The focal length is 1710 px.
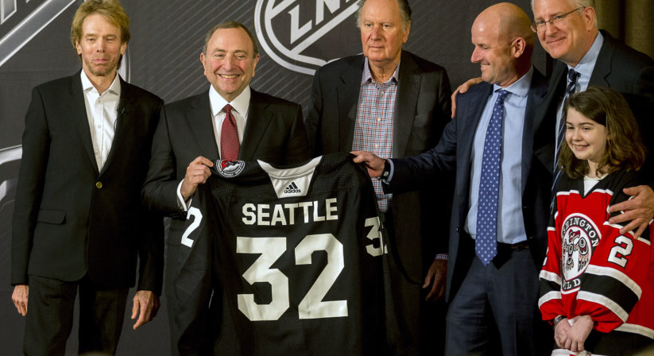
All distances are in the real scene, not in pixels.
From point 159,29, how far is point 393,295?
8.35 feet

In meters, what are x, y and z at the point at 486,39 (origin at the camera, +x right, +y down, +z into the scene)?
(0.63, -0.55, 6.77)

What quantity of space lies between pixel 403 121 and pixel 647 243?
192 cm

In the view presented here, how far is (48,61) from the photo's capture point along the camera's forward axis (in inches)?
337

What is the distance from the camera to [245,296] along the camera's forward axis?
6442 millimetres

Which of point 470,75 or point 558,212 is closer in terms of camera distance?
point 558,212

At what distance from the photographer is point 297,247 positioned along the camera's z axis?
21.2ft

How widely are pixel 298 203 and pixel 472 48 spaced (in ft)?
6.87

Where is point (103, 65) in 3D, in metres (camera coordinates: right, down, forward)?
(-0.91, -0.46, 6.99)

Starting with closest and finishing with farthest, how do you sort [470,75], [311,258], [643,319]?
[643,319], [311,258], [470,75]

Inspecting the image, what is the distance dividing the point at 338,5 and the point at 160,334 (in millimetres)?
1872

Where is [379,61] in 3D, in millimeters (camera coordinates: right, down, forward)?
(222, -494, 7259)

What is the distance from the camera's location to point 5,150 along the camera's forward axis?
8584 millimetres

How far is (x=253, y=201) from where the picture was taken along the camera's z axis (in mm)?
6415

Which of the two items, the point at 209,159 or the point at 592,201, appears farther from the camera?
the point at 209,159

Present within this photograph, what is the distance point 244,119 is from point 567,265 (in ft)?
5.89

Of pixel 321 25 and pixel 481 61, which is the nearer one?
pixel 481 61

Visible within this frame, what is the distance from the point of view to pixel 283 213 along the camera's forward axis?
21.1 ft

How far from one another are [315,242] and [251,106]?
79 cm

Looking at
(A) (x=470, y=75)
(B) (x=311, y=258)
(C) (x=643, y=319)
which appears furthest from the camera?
(A) (x=470, y=75)

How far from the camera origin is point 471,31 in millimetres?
7749

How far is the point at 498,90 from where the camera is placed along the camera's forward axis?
6.75 meters

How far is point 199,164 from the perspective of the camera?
6361 millimetres
